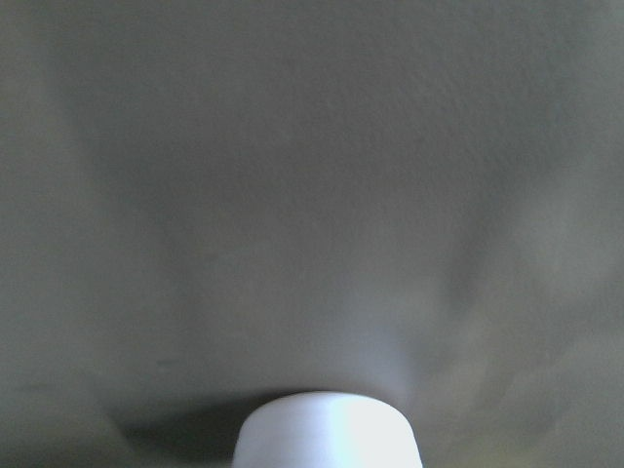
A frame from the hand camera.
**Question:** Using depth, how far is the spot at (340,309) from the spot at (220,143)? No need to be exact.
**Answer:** 50 millimetres

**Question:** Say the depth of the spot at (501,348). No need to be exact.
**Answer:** 117 millimetres

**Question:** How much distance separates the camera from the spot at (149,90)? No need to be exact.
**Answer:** 67 millimetres

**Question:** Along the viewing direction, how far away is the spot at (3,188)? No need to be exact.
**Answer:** 80 millimetres

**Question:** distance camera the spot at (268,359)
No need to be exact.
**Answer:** 121 millimetres

